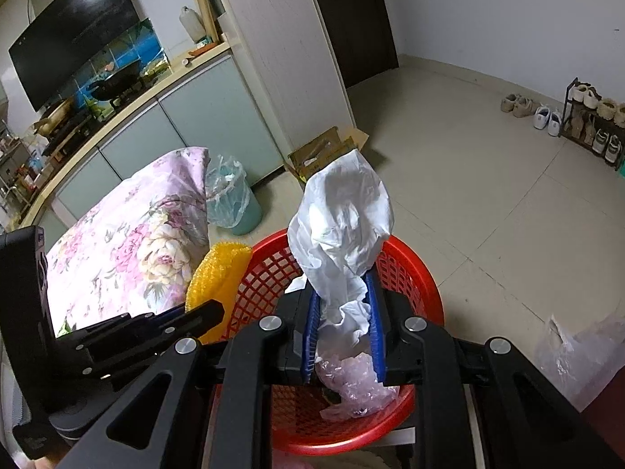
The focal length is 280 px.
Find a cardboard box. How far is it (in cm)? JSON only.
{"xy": [331, 143], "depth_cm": 112.3}
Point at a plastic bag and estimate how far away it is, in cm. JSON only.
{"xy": [351, 377], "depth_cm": 22.5}
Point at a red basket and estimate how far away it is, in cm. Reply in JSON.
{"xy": [301, 431], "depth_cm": 16.7}
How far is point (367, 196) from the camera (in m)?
0.111
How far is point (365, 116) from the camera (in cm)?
169.6
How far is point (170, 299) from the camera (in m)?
0.236
